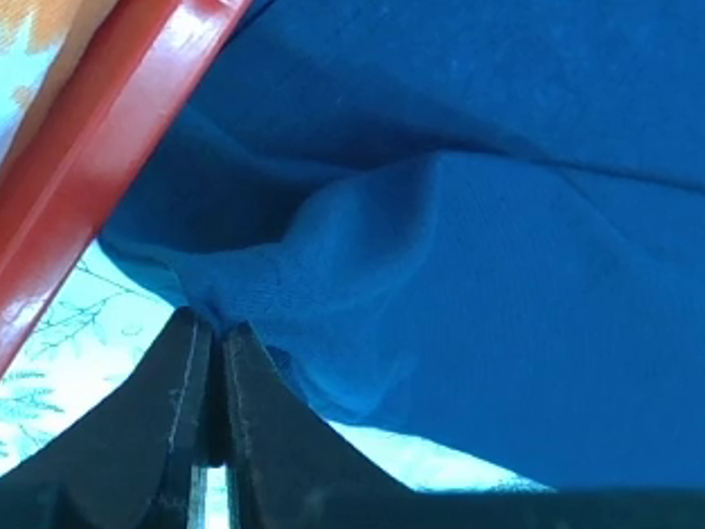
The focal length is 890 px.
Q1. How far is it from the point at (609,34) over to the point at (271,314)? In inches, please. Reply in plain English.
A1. ~5.5 in

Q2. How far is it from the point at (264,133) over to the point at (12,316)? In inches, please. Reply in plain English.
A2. ~4.4 in

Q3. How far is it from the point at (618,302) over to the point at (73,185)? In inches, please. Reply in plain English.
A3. ~8.9 in

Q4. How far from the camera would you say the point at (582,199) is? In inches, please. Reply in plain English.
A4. 12.3 in.

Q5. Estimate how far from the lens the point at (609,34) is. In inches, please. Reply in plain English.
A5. It's 11.4 in away.

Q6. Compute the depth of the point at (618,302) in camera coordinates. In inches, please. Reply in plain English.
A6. That's 13.1 in.

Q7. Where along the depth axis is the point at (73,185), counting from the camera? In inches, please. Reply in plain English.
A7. I'd say 6.4 in.

